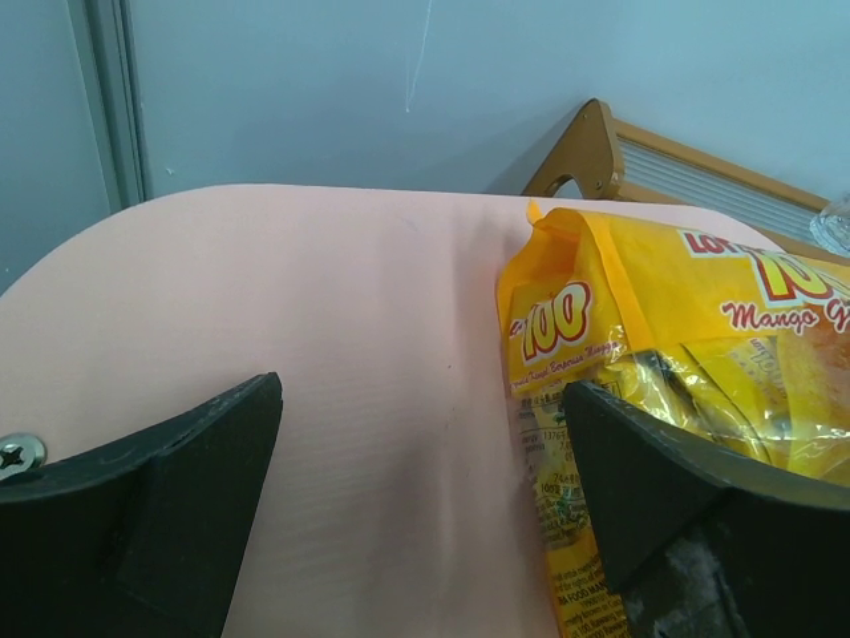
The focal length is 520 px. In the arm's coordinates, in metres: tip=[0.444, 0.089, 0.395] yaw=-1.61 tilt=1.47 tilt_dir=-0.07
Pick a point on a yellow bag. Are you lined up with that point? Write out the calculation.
Yellow bag: at (719, 335)
Going straight down, the gripper lands at: (398, 420)
Error right in the picture ≈ 0.073 m
Error up in the picture ≈ 0.010 m
Picture right, in the arm's axes = (cos(yaw), sin(yaw)) = (cos(-1.61), sin(-1.61)) = (-0.039, -0.999)
Picture up, in the arm's axes = (-sin(yaw), cos(yaw)) = (0.999, -0.039)
Move = error right × picture right + error up × picture up = 0.073 × (-0.039, -0.999) + 0.010 × (0.999, -0.039) = (0.007, -0.073) m
New position = tip + move = (0.444, 0.089) + (0.007, -0.073) = (0.451, 0.016) m
Distance to move = √(0.007² + (-0.073)²) = 0.073 m
Lined up (within 0.02 m)? 0.073 ≥ 0.02, so no
